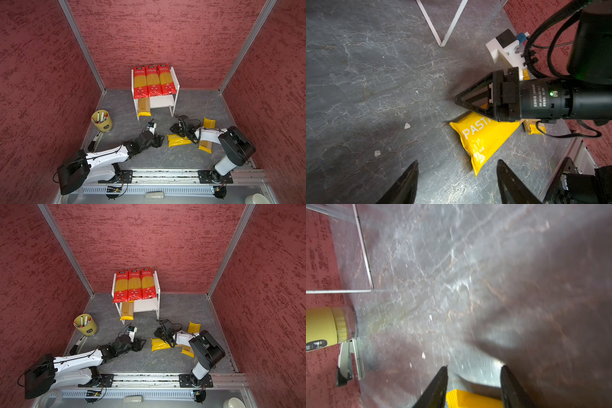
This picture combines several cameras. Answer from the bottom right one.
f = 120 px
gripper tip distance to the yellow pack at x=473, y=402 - 1.3in
